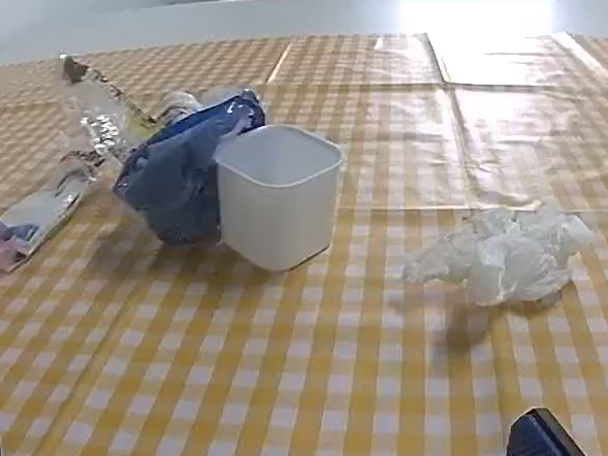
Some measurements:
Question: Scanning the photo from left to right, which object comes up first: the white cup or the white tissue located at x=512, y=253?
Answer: The white cup.

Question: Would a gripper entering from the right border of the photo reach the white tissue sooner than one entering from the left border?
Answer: Yes.

